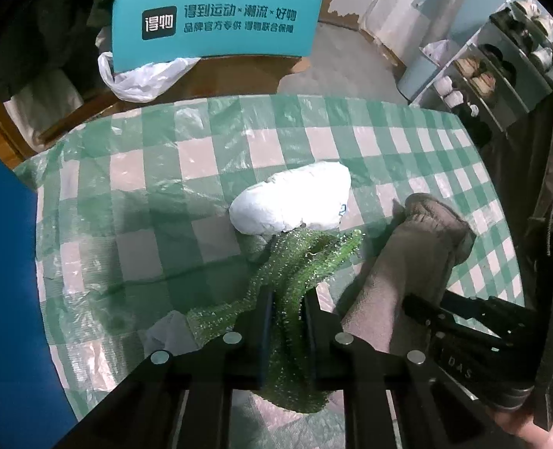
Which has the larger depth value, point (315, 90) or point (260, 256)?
point (315, 90)

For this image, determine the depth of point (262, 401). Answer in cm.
13.6

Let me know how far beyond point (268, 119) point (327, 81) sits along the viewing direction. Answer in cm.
65.4

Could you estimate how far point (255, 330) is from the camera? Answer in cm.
8.2

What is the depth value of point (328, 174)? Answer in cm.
17.1

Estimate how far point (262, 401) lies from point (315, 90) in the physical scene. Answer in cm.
94.6

